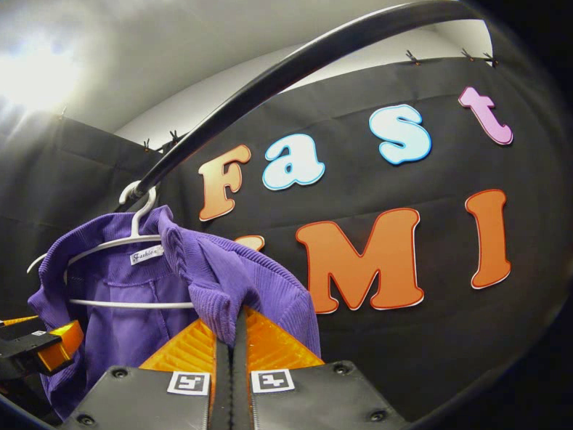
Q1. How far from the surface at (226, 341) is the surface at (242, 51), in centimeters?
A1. ~217.9 centimeters

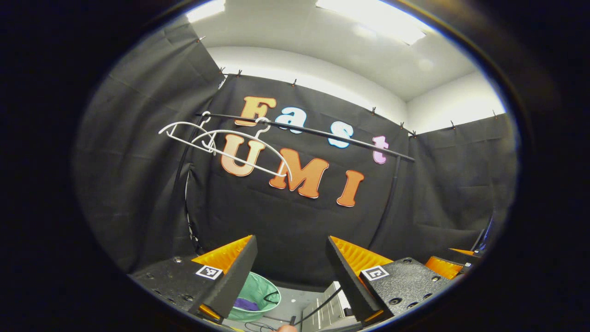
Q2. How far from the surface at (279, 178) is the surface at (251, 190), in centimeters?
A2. ~21.8 centimeters

